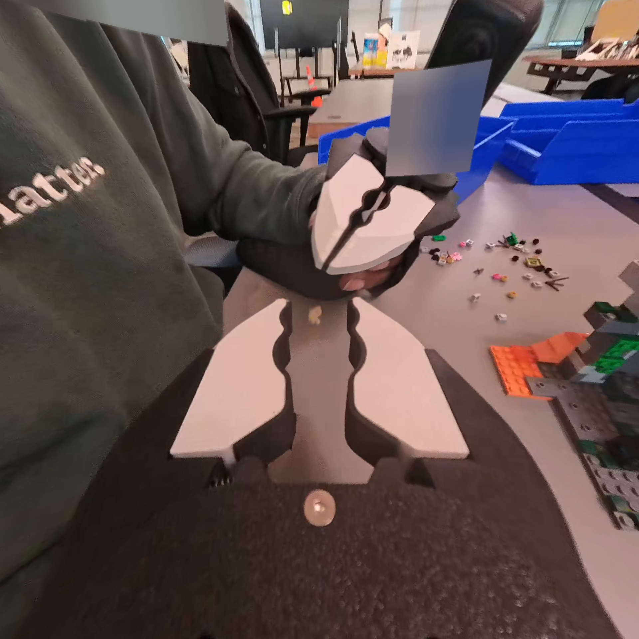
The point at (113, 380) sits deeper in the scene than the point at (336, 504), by 12.3 cm.
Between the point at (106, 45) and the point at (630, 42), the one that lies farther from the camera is the point at (630, 42).
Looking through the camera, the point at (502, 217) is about 42.7 cm away.
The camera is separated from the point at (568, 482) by 16.9 cm.
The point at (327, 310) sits 28.6 cm from the camera.
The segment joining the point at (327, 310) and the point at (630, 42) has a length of 364.8 cm.
